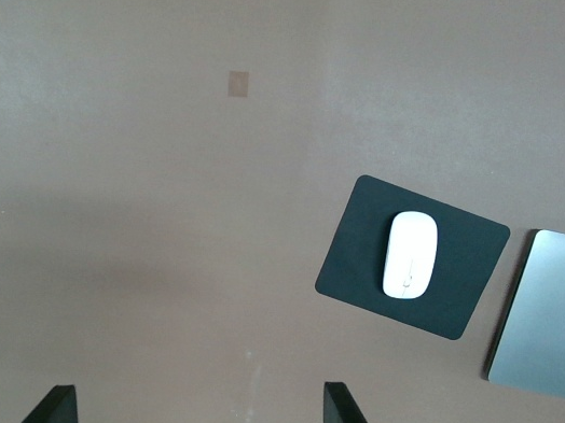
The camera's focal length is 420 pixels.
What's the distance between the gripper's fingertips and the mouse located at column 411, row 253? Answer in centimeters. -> 42 centimeters.
